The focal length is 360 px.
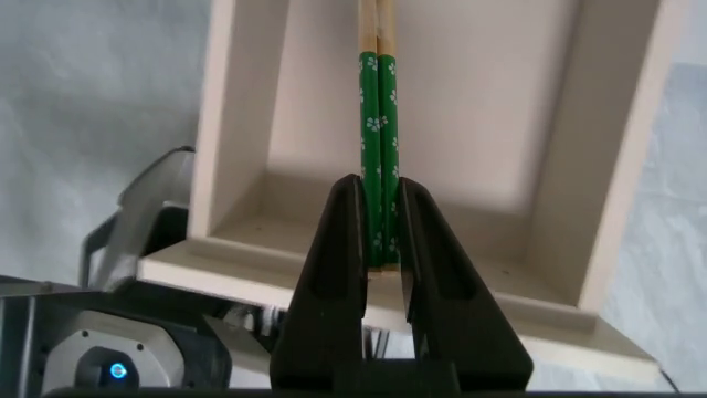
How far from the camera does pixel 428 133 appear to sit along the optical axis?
42.7 cm

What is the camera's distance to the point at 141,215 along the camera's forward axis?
62.1cm

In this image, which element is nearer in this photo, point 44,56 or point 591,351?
point 591,351

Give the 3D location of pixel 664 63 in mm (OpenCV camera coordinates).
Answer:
(241, -103, 276)

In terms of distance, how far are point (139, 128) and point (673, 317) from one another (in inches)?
51.50

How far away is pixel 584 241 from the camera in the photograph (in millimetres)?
309

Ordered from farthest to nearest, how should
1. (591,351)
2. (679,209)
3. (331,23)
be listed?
(679,209) > (331,23) > (591,351)

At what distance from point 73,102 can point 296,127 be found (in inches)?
30.29

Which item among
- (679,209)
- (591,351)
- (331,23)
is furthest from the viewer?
(679,209)

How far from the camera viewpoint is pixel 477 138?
16.68 inches

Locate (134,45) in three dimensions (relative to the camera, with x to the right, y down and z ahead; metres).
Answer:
(-0.502, -0.352, 0.835)

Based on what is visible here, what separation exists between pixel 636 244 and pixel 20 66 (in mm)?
1502

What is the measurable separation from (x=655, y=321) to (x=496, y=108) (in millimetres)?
757

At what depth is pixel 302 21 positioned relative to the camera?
41.6 centimetres

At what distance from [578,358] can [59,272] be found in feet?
3.946

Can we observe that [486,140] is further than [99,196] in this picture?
No

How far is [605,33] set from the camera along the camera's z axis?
1.098 ft

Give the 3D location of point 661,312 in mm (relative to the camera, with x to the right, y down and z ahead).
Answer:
(699, 259, 807)

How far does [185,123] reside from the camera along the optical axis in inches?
33.39

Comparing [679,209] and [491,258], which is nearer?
[491,258]

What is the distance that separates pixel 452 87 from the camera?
420 mm

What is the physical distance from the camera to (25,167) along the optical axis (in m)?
0.927

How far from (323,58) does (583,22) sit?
28.3 cm
